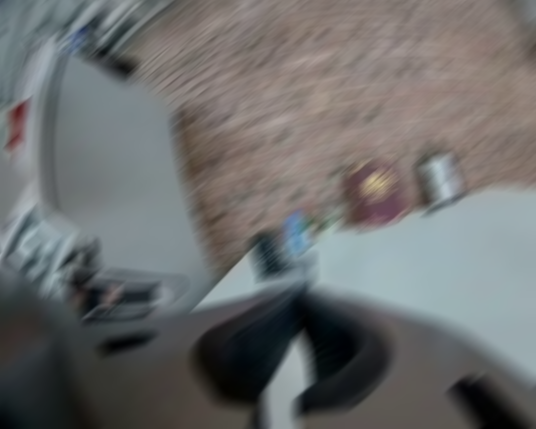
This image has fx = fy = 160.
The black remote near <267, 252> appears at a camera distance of 25 centimetres.
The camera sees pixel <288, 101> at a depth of 56 centimetres.
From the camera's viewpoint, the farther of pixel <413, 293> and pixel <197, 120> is pixel <197, 120>.
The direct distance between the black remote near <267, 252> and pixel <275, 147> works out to 49 centimetres.
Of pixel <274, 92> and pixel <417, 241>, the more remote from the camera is pixel <274, 92>.
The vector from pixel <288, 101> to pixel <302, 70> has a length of 15 centimetres.
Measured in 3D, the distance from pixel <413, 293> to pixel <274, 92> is 77 centimetres.
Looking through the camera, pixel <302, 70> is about 52 centimetres away.
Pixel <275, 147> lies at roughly 62 centimetres from the camera.
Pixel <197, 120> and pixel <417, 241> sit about 95 centimetres from each other.
